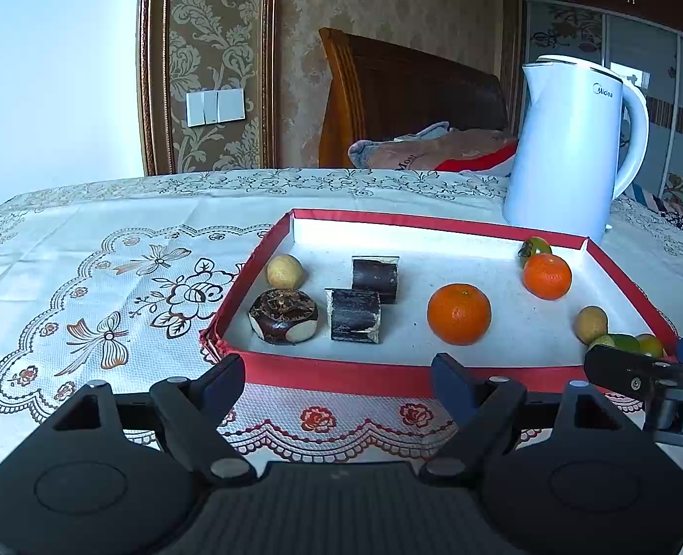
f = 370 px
The picture puts the small round longan at (x=285, y=271) at a depth of 0.3 metres.
The surface at (x=39, y=242) and the surface at (x=390, y=68) sit about 1.3 metres from each other.
Along the camera's viewing axis, the surface at (x=512, y=58) is 2.4 metres out.
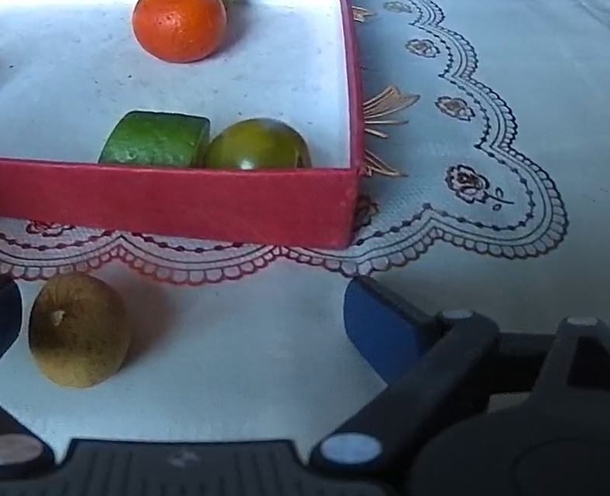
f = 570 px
The picture puts the surface at (x=114, y=119) at a depth of 0.2 metres.
Along the camera's viewing axis, the surface at (x=421, y=200) is 0.2 metres out.
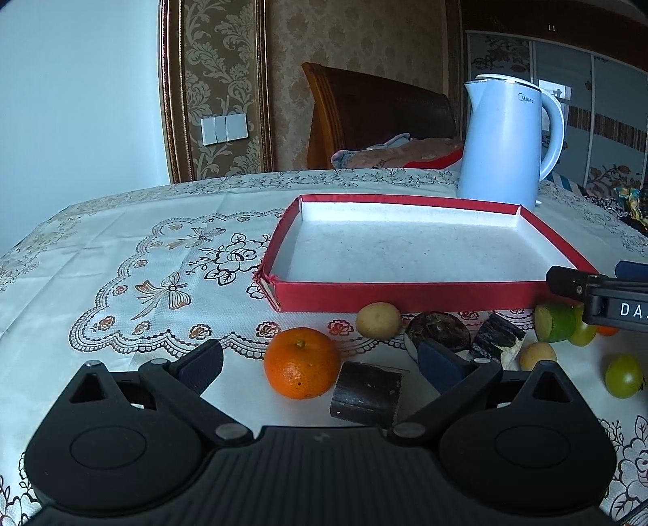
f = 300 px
The picture puts the wooden chair at (x=365, y=113) at a depth of 1.3 metres.
Along the camera's viewing axis, the dark round fruit at (x=438, y=330) is 0.2 metres out.
